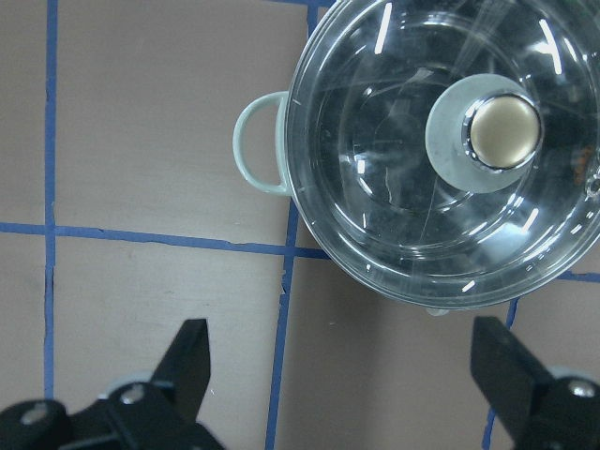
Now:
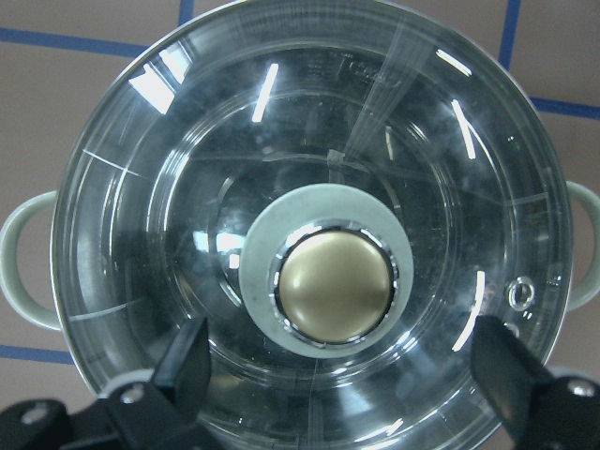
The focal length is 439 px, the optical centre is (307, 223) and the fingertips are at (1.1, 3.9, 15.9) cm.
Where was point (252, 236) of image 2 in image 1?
[435, 112]
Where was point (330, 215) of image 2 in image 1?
[492, 91]
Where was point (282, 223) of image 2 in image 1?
[457, 100]
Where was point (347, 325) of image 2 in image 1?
[514, 155]
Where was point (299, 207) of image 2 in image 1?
[467, 88]
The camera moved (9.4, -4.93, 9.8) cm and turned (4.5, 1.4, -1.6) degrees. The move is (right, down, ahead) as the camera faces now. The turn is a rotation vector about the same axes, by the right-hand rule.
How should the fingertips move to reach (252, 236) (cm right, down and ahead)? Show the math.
Same point in image 1: (435, 112)
Lens distortion: small
Without the rotation = (435, 112) rotated by (-4.5, -1.4, 1.6) degrees = (424, 152)
Parallax in x = 424 - 252 = 172 px
Pixels from centre = 424 - 307 = 117 px
Depth = (focal length · move right - pixels from centre · move ahead) / parallax = (439 · 9.4 - 117 · 9.8) / 172 = (4126.6 - 1146.6) / 172 = 2980 / 172 = 17.3 cm
Right of the camera = (x - centre x) · depth / focal length = (252 - 307) · 17.3 / 439 = -2.2 cm
Down from the camera = (y - centre y) · depth / focal length = (236 - 223) · 17.3 / 439 = 0.5 cm
From the fingertips = (right, down, depth) - fingertips = (-2.2, 0.5, 17.3) - (1.1, 3.9, 15.9) = (-3.3, -3.4, 1.4) cm
If I closed now, would that point be between the fingertips? no
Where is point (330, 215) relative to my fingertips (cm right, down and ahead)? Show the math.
Same point in image 1: (492, 91)
Lens distortion: small
Without the rotation = (492, 91) rotated by (-4.5, -1.4, 1.6) degrees = (479, 134)
Parallax in x = 479 - 330 = 149 px
Pixels from centre = 479 - 307 = 172 px
Depth = (focal length · move right - pixels from centre · move ahead) / parallax = (439 · 9.4 - 172 · 9.8) / 149 = (4126.6 - 1685.6) / 149 = 2441 / 149 = 16.4 cm
Right of the camera = (x - centre x) · depth / focal length = (330 - 307) · 16.4 / 439 = 0.9 cm
Down from the camera = (y - centre y) · depth / focal length = (215 - 223) · 16.4 / 439 = -0.3 cm
From the fingertips = (right, down, depth) - fingertips = (0.9, -0.3, 16.4) - (1.1, 3.9, 15.9) = (-0.2, -4.2, 0.5) cm
If I closed now, would that point be between the fingertips? no
